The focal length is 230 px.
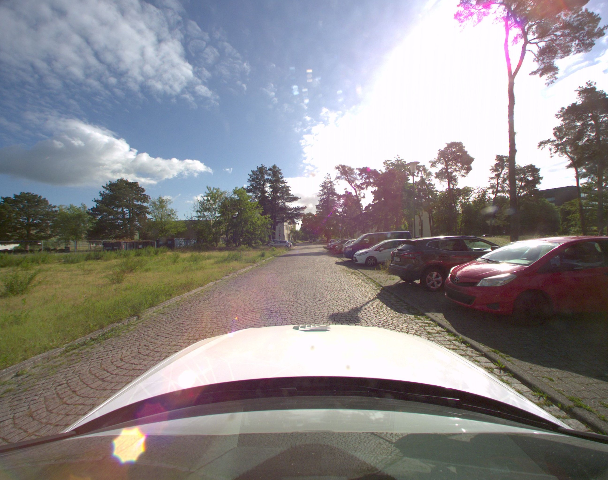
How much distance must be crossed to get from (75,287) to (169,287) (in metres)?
4.17

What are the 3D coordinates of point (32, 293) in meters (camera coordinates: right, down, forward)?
(-8.93, 1.74, 7.38)

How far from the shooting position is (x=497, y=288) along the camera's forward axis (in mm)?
4049

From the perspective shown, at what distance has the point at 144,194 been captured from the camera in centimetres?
6671

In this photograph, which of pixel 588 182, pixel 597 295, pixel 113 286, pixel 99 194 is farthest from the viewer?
pixel 588 182

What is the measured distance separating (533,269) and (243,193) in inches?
1415

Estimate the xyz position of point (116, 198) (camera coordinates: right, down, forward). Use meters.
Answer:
(-48.05, -10.08, 57.16)

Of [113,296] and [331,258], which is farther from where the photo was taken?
[331,258]

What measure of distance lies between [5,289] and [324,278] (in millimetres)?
11169

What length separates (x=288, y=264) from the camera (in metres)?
14.6

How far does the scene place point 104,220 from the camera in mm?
54382

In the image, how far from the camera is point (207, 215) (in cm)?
3608

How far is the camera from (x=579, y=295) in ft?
12.8

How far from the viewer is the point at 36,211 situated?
64259 mm

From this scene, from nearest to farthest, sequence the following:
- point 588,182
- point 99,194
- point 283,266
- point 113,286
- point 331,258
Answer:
point 113,286 → point 283,266 → point 331,258 → point 99,194 → point 588,182

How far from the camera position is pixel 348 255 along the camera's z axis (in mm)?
15532

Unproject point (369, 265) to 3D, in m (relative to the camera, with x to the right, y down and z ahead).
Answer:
(3.51, 1.54, 13.05)

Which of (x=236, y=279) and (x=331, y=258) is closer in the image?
(x=236, y=279)

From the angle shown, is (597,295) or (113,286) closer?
(597,295)

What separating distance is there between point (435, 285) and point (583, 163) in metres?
47.2

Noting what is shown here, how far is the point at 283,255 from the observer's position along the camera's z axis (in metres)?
22.8

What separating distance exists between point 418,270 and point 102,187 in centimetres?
7714

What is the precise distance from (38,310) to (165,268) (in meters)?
7.42
